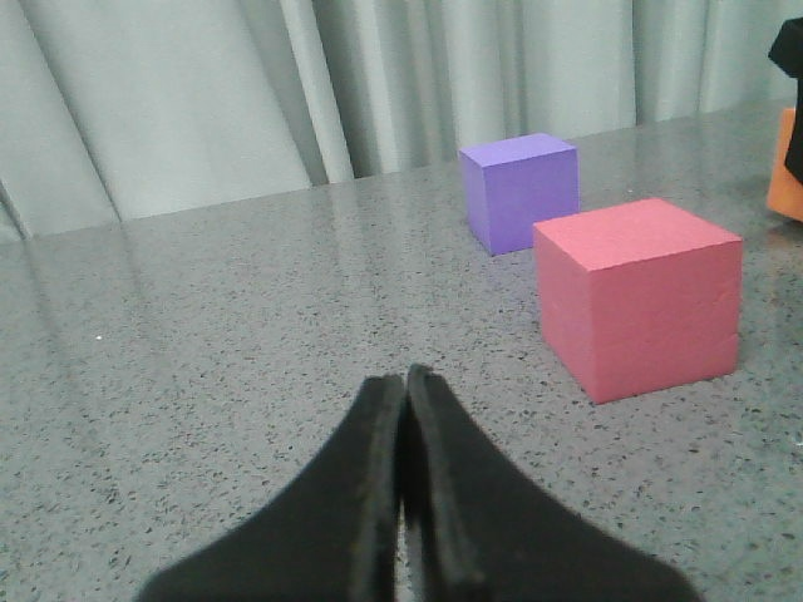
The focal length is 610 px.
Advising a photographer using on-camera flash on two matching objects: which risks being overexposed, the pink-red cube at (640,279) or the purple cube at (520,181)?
The pink-red cube

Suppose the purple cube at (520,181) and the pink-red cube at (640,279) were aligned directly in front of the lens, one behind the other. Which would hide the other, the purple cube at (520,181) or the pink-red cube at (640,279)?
The pink-red cube

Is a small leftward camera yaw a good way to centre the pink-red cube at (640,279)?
No

